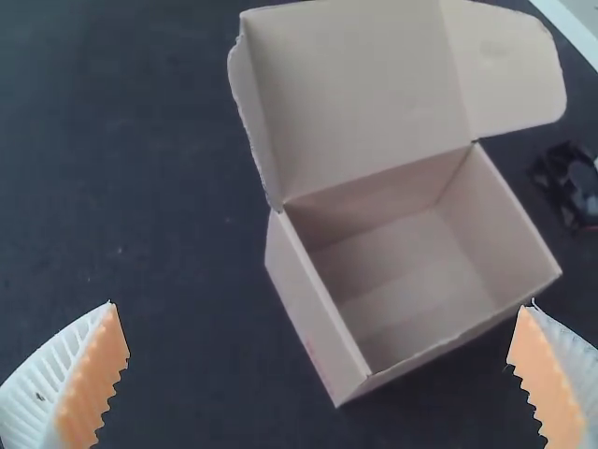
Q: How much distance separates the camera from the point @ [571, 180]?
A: 0.505 m
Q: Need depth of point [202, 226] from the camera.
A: 0.410 m
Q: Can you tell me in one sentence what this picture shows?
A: An open, empty cardboard box sits on a dark surface, with the two fingers of a gripper visible at the lower corners.
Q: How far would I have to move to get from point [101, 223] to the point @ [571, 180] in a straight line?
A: 0.474 m
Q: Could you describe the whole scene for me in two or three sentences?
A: A light brown cardboard box with its lid flipped open stands on a dark, nearly black surface, and there is nothing inside it. A small black object is partly visible at the right edge, and a pale strip crosses the top right corner. Two gripper fingers with white ribbed sides and orange toothed pads reach in from the bottom left and bottom right.
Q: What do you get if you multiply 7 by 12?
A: 84
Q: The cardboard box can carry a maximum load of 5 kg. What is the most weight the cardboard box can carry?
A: 5 kg
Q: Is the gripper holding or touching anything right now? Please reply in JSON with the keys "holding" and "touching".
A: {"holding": null, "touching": null}
